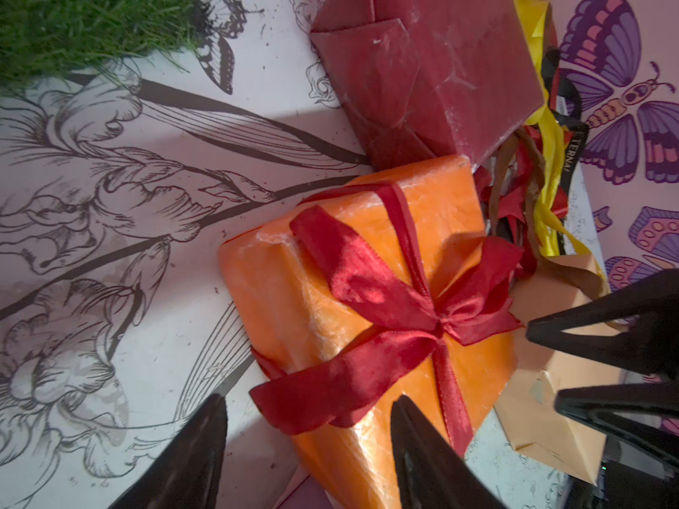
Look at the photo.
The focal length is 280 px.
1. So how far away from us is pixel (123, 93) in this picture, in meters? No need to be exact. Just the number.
0.14
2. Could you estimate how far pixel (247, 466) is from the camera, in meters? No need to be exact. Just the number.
0.16
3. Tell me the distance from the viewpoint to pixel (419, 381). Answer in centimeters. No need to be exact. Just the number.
13
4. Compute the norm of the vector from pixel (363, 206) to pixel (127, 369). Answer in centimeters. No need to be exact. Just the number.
13
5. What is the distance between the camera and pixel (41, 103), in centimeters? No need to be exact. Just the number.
12
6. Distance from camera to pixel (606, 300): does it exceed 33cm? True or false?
false
